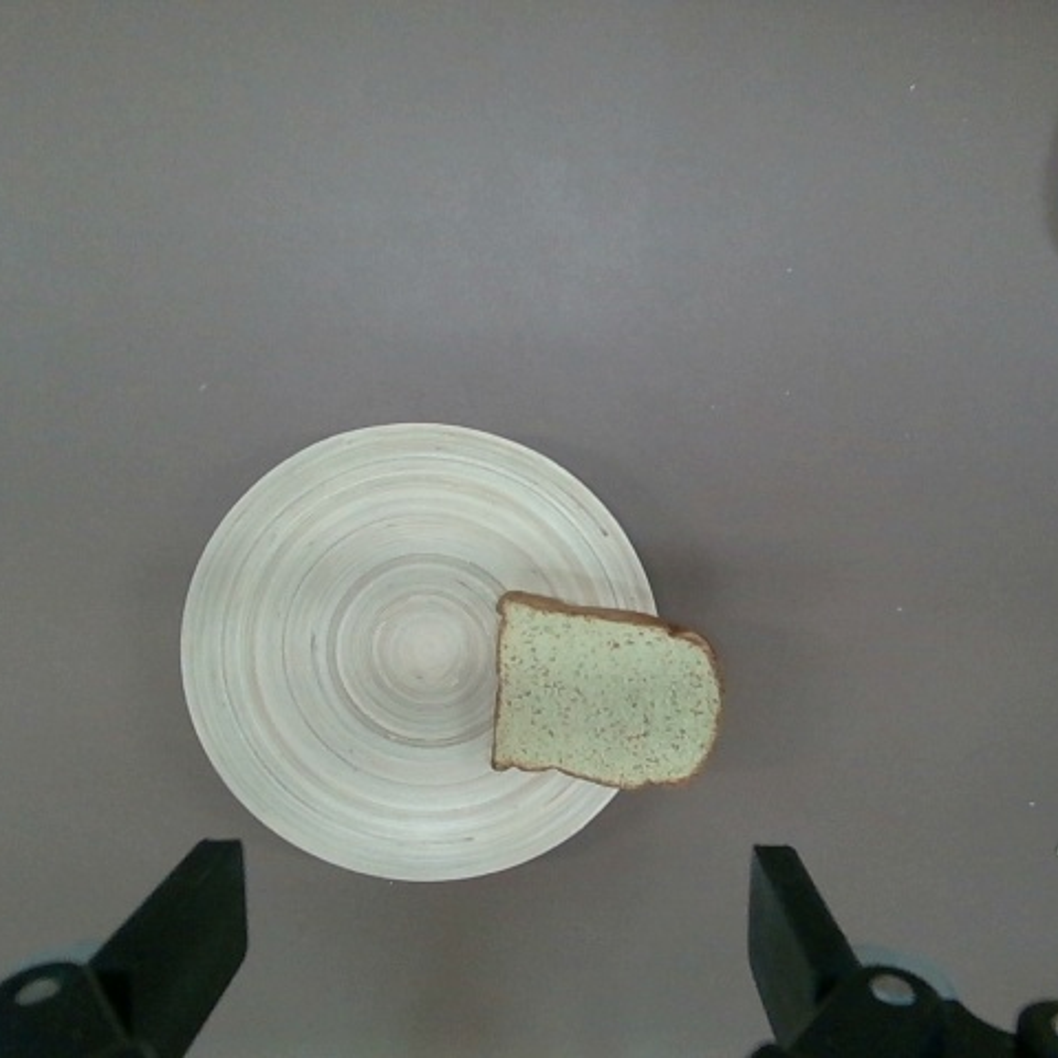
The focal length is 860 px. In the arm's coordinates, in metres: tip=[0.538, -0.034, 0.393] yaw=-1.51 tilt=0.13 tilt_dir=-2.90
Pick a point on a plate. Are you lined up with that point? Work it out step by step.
Plate: at (351, 583)
Going straight down, the gripper lands at: (524, 512)
Offset right in the image: about -0.111 m
Offset up in the image: about -0.044 m
Image right, in the arm's axes = (cos(yaw), sin(yaw)) = (cos(-1.51), sin(-1.51)) = (0.061, -0.998)
Image up, in the arm's axes = (-sin(yaw), cos(yaw)) = (0.998, 0.061)
Move = offset right * image right + offset up * image up = -0.111 * (0.061, -0.998) + (-0.044) * (0.998, 0.061) = (-0.051, 0.108) m
Goal = tip + move = (0.538, -0.034) + (-0.051, 0.108) = (0.487, 0.074) m
Distance to move = sqrt((-0.051)^2 + 0.108^2) = 0.119 m
Lined up (within 0.02 m)? 0.119 >= 0.02, so no
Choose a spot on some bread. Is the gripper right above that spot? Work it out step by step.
Bread: at (609, 693)
Going straight down, the gripper lands at: (524, 512)
Offset right in the image: about 0.050 m
Offset up in the image: about -0.108 m
Image right, in the arm's axes = (cos(yaw), sin(yaw)) = (cos(-1.51), sin(-1.51)) = (0.061, -0.998)
Image up, in the arm's axes = (-sin(yaw), cos(yaw)) = (0.998, 0.061)
Move = offset right * image right + offset up * image up = 0.050 * (0.061, -0.998) + (-0.108) * (0.998, 0.061) = (-0.105, -0.056) m
Goal = tip + move = (0.538, -0.034) + (-0.105, -0.056) = (0.433, -0.090) m
Distance to move = sqrt((-0.105)^2 + (-0.056)^2) = 0.119 m
Lined up (within 0.02 m)? 0.119 >= 0.02, so no
